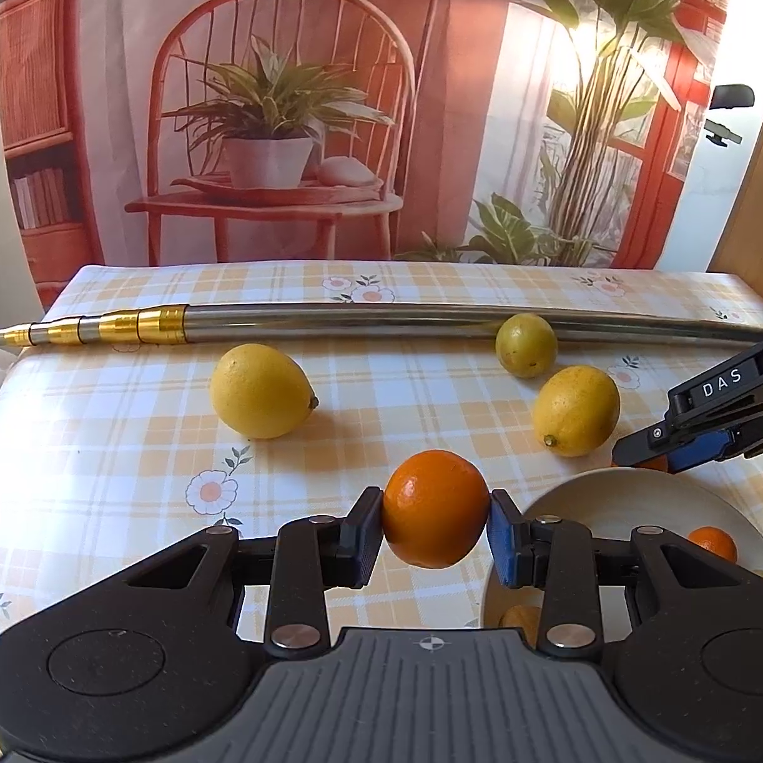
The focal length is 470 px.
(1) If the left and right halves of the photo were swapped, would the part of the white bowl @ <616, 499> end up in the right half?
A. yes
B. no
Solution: B. no
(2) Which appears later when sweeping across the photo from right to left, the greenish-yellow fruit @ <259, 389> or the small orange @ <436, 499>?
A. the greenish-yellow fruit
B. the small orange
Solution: A. the greenish-yellow fruit
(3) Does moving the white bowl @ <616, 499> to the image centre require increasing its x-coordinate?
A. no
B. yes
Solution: A. no
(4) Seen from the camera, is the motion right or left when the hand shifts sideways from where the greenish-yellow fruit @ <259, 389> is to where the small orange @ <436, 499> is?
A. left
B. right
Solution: B. right
